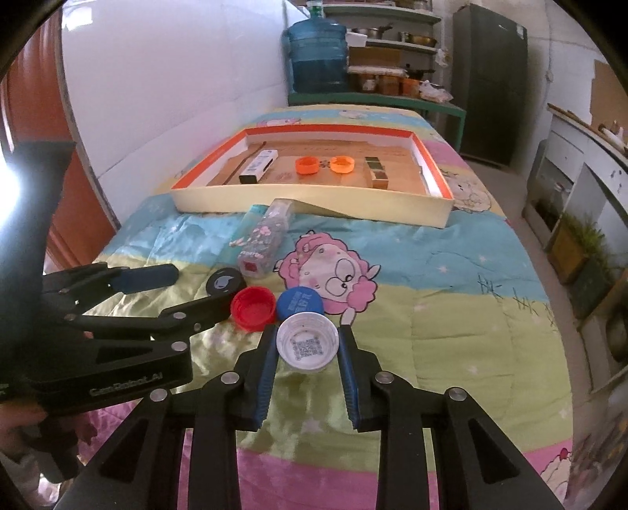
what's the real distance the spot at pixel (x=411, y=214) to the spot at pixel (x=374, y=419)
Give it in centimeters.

18.7 centimeters

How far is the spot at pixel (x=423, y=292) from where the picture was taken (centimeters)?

16.1 centimeters

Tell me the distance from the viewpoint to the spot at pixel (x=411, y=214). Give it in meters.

0.204 meters

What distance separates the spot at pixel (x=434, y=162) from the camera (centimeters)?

24.0 centimeters

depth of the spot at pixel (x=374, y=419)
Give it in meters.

0.062 meters

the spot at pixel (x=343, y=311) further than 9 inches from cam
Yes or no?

no

